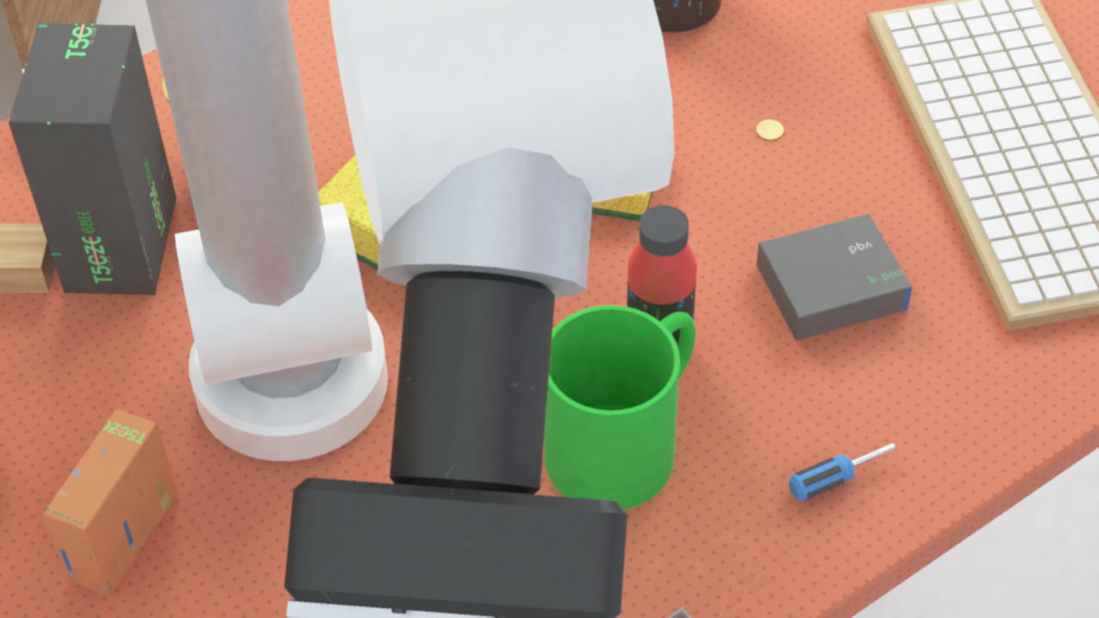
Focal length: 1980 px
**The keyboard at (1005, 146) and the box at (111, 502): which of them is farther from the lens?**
the keyboard

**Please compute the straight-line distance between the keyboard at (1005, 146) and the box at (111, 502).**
0.66 meters

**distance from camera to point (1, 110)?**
2.62 meters

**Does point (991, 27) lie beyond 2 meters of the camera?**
no

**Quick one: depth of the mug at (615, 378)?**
1.24 meters

